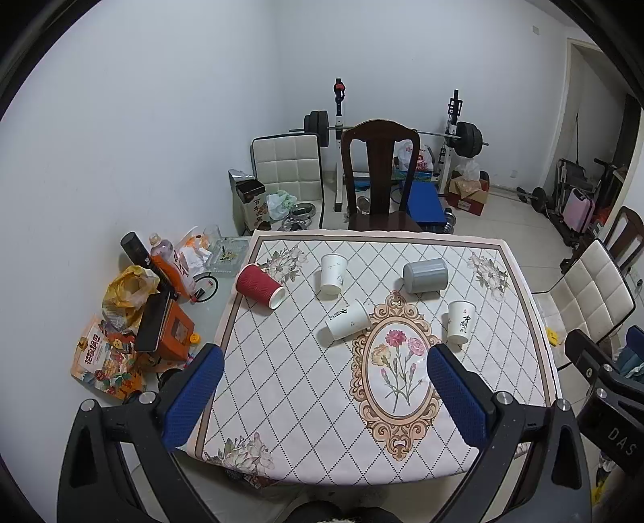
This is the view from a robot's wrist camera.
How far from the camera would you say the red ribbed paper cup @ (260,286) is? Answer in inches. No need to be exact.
Estimated at 21 inches.
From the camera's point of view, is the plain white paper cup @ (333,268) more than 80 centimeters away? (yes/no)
No.
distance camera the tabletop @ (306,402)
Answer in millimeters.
Estimated at 406 millimeters.
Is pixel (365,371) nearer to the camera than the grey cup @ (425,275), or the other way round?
Pixel (365,371) is closest.
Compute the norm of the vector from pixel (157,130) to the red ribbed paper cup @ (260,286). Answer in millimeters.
Around 546 millimeters, point to point.
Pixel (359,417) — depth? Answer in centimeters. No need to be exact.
The camera is 38 centimeters from pixel (359,417).
